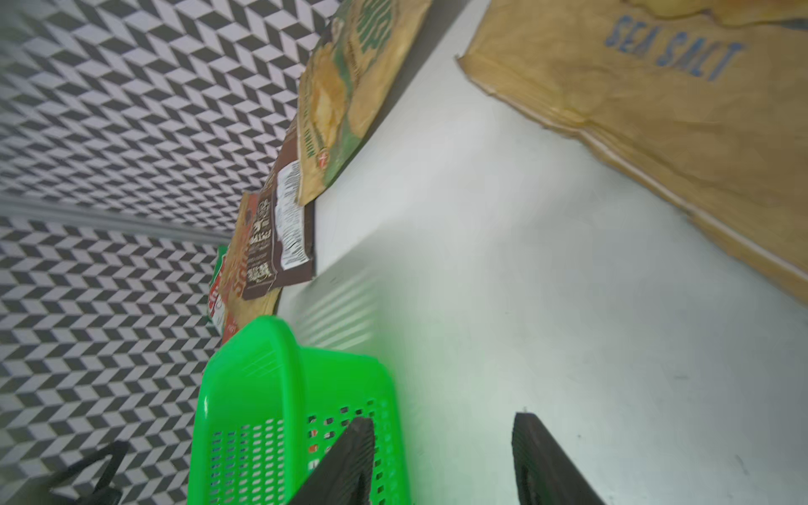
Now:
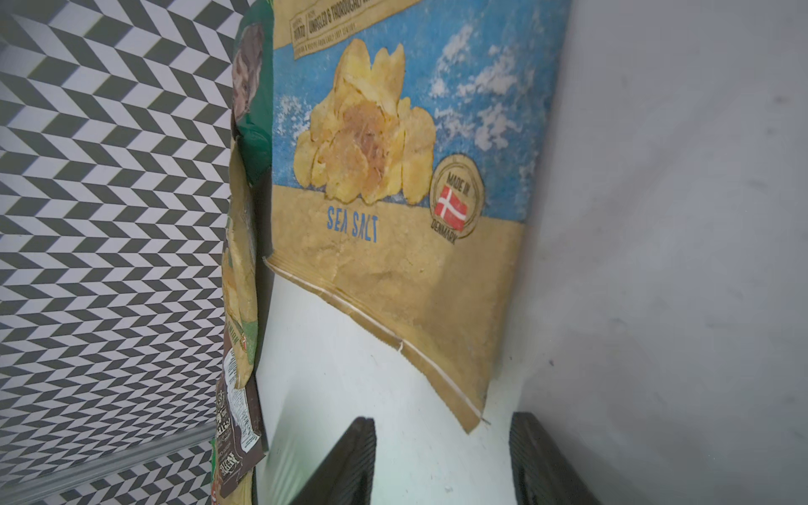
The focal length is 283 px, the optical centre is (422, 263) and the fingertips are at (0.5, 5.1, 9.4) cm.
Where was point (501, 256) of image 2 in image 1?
out of view
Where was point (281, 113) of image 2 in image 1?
out of view
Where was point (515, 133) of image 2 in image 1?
out of view
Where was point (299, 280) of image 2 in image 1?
[507, 100]
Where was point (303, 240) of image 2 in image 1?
[554, 49]
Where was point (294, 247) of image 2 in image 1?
[527, 55]
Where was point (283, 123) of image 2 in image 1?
out of view
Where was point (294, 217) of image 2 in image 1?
[544, 14]
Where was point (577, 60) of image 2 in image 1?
out of view
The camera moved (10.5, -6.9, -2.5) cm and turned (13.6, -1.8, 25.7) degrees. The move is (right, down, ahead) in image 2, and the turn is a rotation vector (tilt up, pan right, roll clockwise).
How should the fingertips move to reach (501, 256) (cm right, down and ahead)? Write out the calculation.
Match in image 1: out of view, so can't triangulate
Estimated depth ≈ 9.2 cm
Right of the camera = (x − centre x) × depth ÷ focal length = (501 − 422) × 9.2 ÷ 283 = 2.6 cm
Down from the camera = (y − centre y) × depth ÷ focal length = (256 − 263) × 9.2 ÷ 283 = -0.2 cm
Offset = (right, down, depth) − fingertips = (2.6, -0.2, 9.2) − (0.5, 5.1, 9.4) = (2.1, -5.3, -0.2) cm
Is that point where the fingertips would close? no
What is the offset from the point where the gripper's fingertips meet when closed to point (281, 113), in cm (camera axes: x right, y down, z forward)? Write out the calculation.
Match in image 1: out of view, so can't triangulate
Estimated depth ≈ 20.0 cm
Right of the camera ≈ -10.1 cm
Down from the camera ≈ -10.0 cm
Offset = (right, down, depth) − fingertips = (-10.1, -10.0, 20.0) − (0.5, 5.1, 9.4) = (-10.6, -15.1, 10.6) cm
Is that point where the fingertips would close? no
